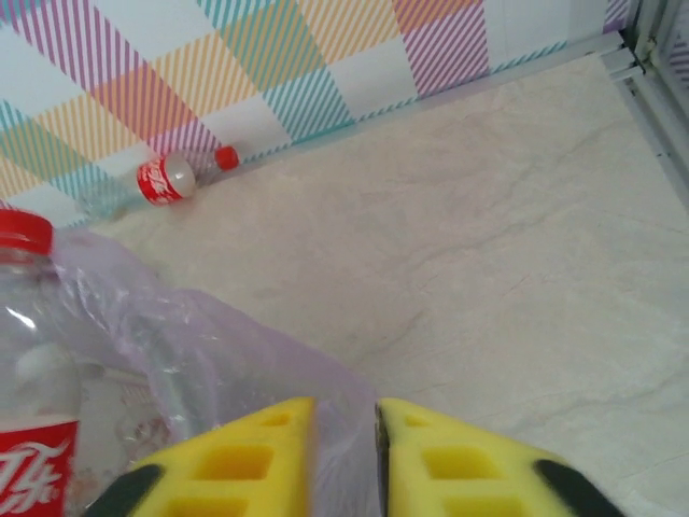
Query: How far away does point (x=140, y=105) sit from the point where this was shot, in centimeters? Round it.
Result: Roughly 50 cm.
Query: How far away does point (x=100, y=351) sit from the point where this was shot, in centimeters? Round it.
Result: Roughly 17 cm.
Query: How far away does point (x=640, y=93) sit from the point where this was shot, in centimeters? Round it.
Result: Roughly 43 cm.
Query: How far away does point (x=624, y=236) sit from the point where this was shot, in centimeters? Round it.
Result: Roughly 37 cm.
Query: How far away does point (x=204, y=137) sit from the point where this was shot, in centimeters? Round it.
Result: Roughly 56 cm.
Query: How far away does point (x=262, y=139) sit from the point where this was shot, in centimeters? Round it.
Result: Roughly 57 cm.
